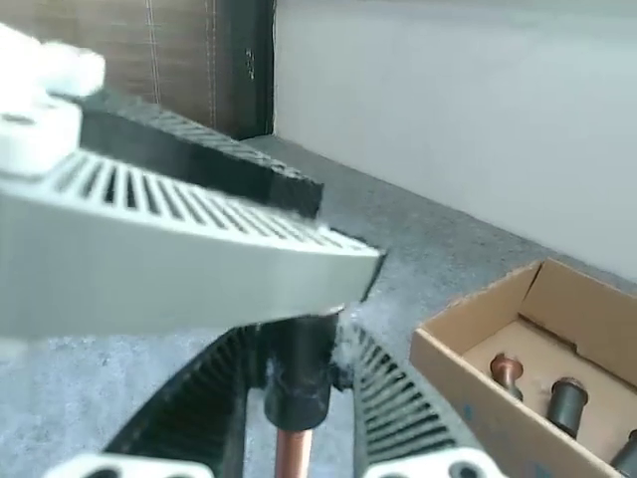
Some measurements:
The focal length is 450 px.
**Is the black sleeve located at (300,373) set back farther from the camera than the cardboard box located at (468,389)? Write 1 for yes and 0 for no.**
0

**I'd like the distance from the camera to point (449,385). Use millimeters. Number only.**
254

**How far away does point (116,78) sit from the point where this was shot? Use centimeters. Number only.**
60.7

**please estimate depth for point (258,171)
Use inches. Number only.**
4.5

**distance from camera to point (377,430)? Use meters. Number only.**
0.082

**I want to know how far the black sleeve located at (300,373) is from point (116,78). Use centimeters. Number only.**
62.5

